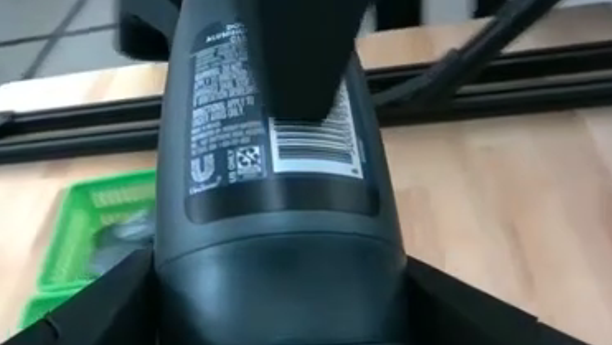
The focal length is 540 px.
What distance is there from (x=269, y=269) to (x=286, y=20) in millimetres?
41

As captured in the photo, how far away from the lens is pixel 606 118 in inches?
19.61

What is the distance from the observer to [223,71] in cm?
9.7

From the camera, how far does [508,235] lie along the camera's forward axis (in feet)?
1.364

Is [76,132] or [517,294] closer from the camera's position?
[517,294]

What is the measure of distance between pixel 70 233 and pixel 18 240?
4.07 inches

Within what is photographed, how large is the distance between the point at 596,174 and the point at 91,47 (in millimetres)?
2554

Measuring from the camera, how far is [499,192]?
0.448 metres

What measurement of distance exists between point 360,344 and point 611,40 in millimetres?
534

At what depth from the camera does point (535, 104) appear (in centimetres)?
50.8

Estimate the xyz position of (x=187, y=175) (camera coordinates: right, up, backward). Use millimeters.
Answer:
(-21, -1, -91)

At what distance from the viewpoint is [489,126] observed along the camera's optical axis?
1.673 ft

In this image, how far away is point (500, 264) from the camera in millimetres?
396

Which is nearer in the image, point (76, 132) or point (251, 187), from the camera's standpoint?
point (251, 187)

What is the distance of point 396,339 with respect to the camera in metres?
0.085

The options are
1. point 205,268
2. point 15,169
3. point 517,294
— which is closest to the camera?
point 205,268

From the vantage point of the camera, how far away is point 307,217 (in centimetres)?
8.5

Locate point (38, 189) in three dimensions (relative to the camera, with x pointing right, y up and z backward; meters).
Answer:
(-0.278, -0.017, -0.521)

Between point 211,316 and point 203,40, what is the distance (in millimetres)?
53

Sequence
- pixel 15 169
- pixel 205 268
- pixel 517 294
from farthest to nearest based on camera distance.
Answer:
1. pixel 15 169
2. pixel 517 294
3. pixel 205 268

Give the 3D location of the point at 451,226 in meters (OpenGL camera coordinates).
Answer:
(0.108, -0.042, -0.427)

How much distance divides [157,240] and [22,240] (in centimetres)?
44.5

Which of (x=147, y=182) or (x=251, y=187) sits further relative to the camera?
(x=147, y=182)
